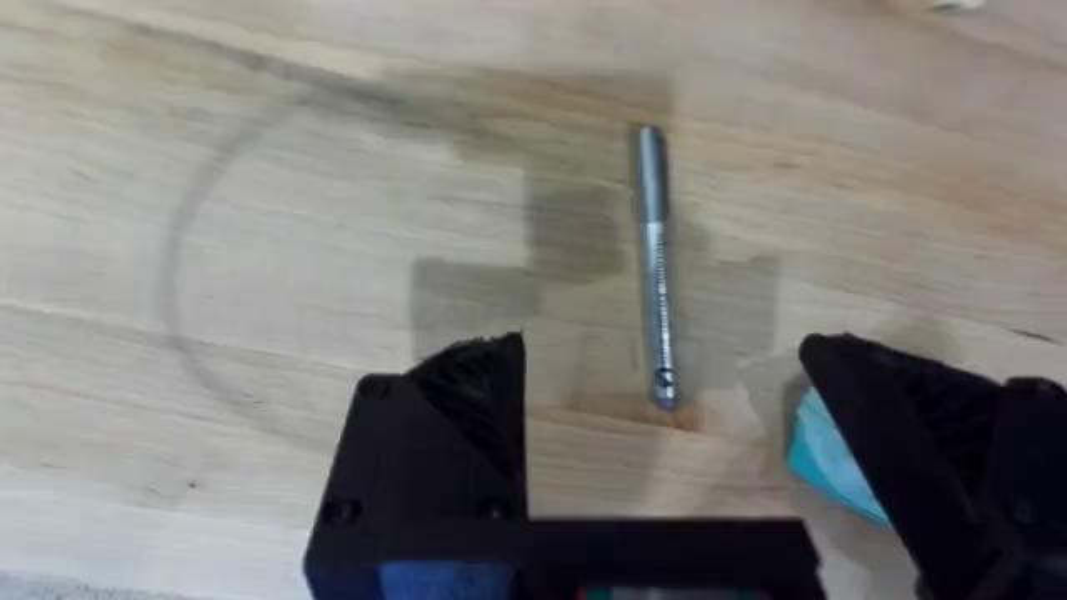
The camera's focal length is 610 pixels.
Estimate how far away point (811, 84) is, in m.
0.299
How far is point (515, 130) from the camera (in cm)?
28.9
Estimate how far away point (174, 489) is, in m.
0.304
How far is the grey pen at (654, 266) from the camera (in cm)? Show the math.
True size ~ 14.1 cm
Edges: (648, 125), (661, 408)
Size in the image = sqrt((661 - 648)**2 + (408 - 125)**2) = 283 px
Depth = focal length * true size / size in the image = 610 * 14.1 / 283 = 30.4 cm
